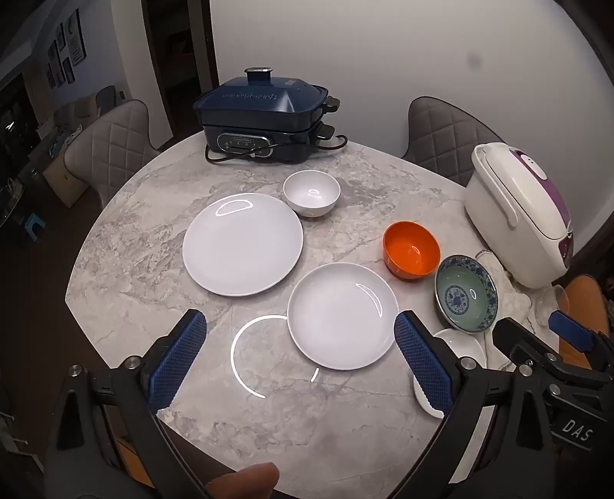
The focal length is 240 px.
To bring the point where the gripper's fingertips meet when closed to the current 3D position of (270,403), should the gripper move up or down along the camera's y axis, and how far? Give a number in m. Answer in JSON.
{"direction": "down", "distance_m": 0.188}

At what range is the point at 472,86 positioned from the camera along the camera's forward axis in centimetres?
54.6

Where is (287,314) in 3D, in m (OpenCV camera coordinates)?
(-0.018, 0.098, 0.333)

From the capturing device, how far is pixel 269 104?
443 millimetres

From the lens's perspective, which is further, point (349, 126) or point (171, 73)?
point (171, 73)

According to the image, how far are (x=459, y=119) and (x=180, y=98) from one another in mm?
3516

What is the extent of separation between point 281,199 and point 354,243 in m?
0.179

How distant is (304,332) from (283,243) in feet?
0.547

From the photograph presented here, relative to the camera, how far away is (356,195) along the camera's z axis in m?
0.508

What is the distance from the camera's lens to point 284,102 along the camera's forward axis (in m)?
0.442

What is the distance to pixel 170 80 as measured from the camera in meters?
2.334

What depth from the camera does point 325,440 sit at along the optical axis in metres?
0.248

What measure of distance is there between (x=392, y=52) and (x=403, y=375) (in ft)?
3.310

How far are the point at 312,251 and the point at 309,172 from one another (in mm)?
168

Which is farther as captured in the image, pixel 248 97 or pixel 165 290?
pixel 248 97

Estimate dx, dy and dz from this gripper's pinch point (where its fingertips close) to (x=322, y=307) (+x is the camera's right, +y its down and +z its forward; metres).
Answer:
(0.036, 0.062, 0.235)

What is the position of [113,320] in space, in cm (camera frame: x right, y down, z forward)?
(-35.6, 14.2, 33.2)

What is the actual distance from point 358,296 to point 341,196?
0.231 metres

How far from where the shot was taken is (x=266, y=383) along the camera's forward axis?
0.298 metres

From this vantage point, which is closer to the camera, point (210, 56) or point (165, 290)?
point (165, 290)

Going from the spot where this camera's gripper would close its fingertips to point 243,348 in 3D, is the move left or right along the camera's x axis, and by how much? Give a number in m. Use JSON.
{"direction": "left", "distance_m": 0.084}

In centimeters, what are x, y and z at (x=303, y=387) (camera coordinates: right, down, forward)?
(0.5, 20.2, 29.6)

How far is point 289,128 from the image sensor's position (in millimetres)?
472

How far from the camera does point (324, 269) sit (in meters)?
0.385

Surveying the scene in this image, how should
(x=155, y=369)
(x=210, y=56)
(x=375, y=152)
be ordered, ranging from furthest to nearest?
(x=210, y=56), (x=375, y=152), (x=155, y=369)

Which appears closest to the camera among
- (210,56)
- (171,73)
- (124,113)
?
(124,113)

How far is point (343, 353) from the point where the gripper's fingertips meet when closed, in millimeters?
240
